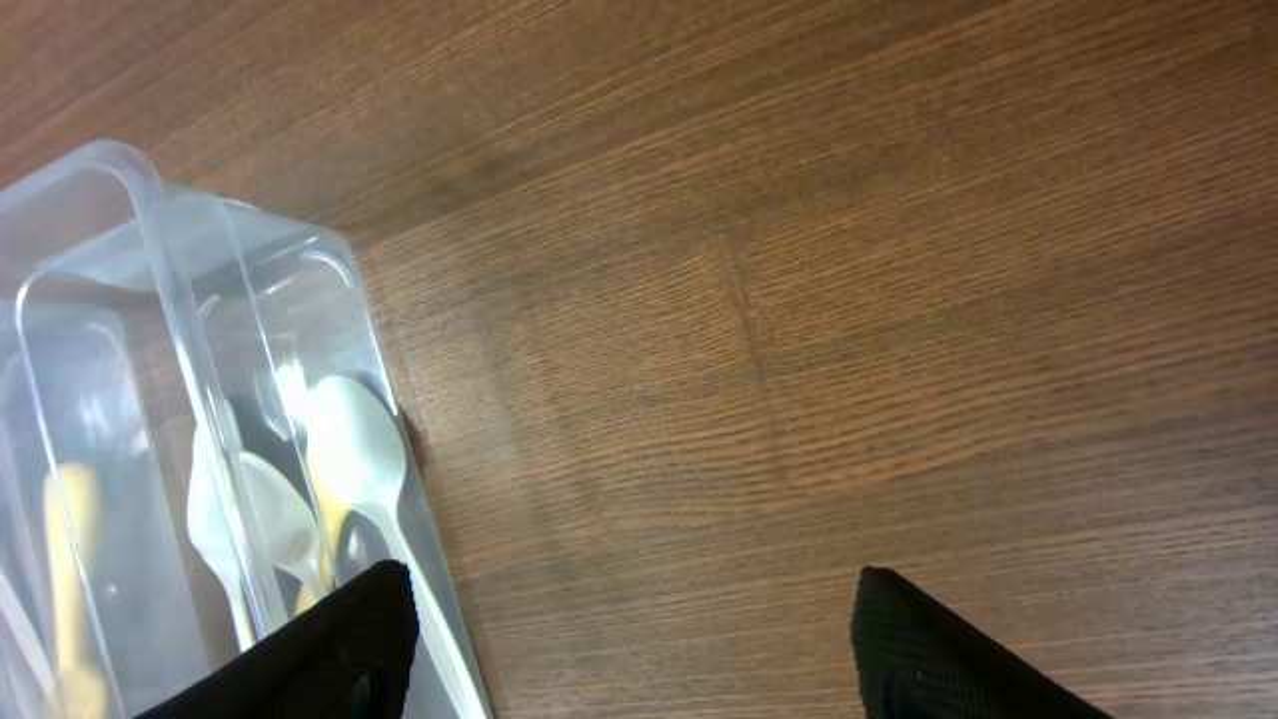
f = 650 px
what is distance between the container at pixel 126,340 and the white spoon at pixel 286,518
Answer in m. 0.14
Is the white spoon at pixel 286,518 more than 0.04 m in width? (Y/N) N
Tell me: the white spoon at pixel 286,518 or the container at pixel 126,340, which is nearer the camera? white spoon
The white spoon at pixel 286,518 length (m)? 0.06
